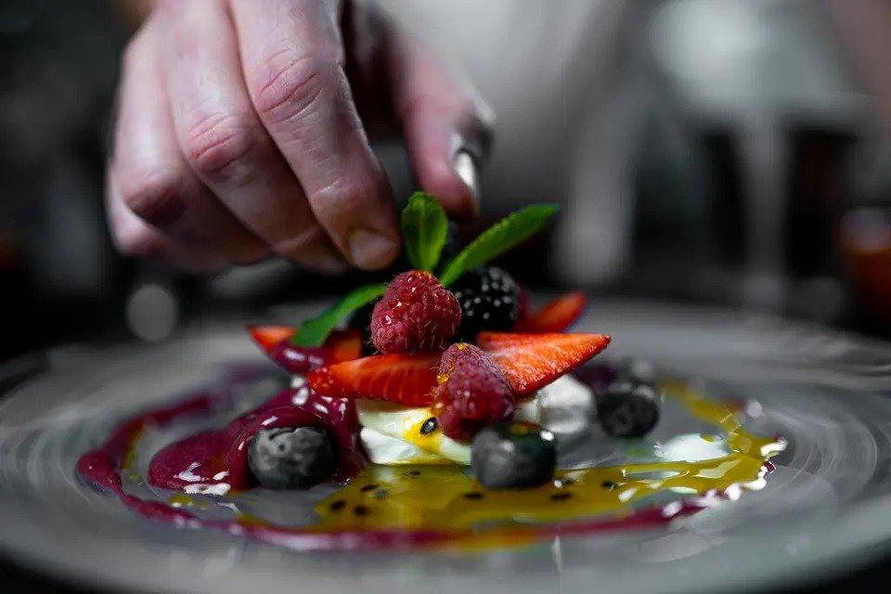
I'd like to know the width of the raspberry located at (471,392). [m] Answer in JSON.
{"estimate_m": 0.018}
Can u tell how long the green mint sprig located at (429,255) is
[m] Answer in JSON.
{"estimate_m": 0.063}
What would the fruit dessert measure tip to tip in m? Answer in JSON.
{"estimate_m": 0.137}
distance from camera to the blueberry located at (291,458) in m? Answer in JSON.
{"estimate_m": 0.237}
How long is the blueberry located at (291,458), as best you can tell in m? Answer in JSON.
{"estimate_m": 0.016}
